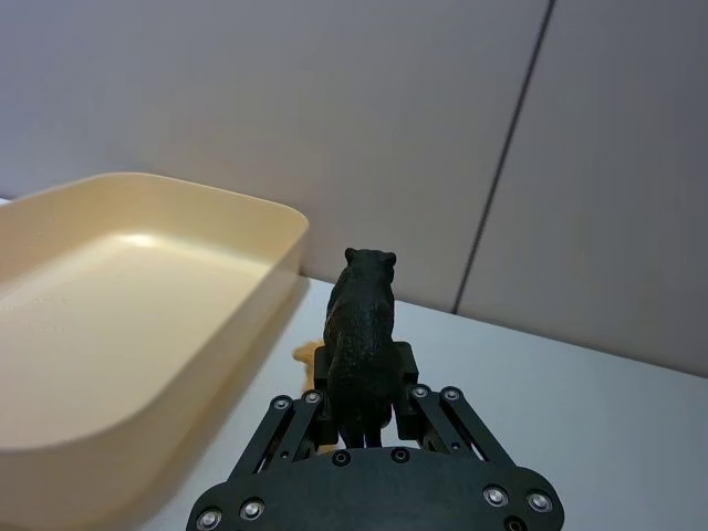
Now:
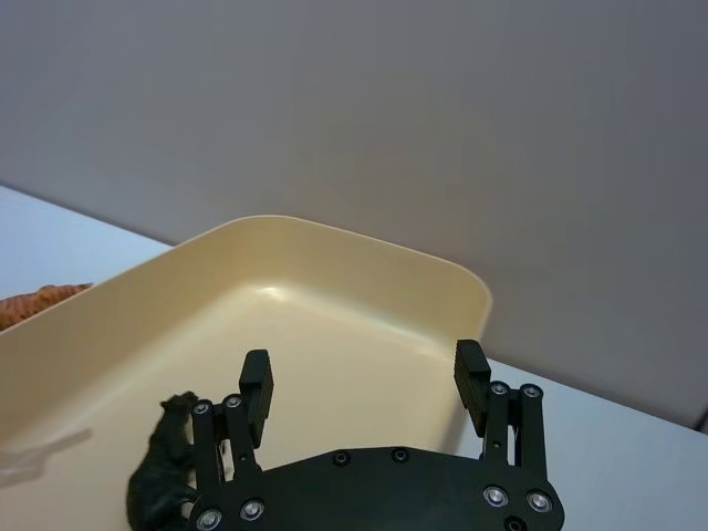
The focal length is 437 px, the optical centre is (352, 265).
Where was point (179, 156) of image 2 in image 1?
[41, 123]
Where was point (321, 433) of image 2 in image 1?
[179, 328]
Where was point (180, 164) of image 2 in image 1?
[43, 130]
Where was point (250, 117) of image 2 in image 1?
[110, 89]
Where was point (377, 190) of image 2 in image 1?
[221, 150]
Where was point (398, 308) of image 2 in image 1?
[245, 245]
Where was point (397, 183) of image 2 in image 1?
[236, 143]
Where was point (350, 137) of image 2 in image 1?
[196, 107]
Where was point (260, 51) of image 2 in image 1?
[116, 33]
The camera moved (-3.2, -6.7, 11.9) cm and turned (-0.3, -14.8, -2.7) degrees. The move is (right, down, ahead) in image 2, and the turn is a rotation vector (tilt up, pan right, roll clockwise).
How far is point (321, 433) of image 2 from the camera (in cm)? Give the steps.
Same point in image 1: (179, 328)
Lens distortion: small
Corrected for the turn = (179, 328) rotated by (0.3, 14.8, 2.7) degrees = (297, 317)
Parallax in y = 317 - 433 = -116 px
Pixels from centre = 317 - 265 = 52 px
Depth = (focal length * move down - pixels from centre * move ahead) / parallax = (437 * (-6.7) - 52 * 11.9) / (-116) = (-2927.9 - 618.8) / (-116) = -3546.7 / (-116) = 30.6 cm
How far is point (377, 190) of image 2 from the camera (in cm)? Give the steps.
Same point in image 1: (221, 150)
Lens distortion: small
Corrected for the turn = (221, 150) rotated by (0.3, 14.8, 2.7) degrees = (343, 149)
Parallax in y = 149 - 190 = -41 px
Pixels from centre = 149 - 265 = -116 px
Depth = (focal length * move down - pixels from centre * move ahead) / parallax = (437 * (-6.7) - (-116) * 11.9) / (-41) = (-2927.9 - (-1380.4)) / (-41) = -1547.5 / (-41) = 37.7 cm
